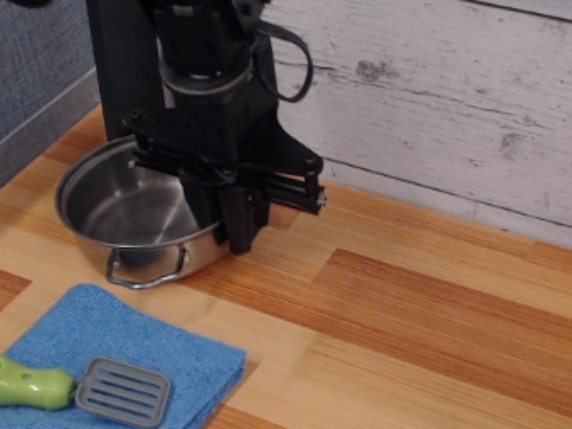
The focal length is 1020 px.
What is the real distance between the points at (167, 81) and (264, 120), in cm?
6.2
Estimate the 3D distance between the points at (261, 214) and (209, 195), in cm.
3.4
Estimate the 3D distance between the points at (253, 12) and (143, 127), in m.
0.089
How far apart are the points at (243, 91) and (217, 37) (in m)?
0.039
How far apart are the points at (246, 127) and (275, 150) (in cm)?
1.7
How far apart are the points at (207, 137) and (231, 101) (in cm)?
2.4
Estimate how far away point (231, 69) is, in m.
0.435
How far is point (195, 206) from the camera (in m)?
0.502
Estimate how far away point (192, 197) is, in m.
0.498
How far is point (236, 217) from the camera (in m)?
0.496
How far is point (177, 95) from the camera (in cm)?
45.0
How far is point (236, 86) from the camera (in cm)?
43.6
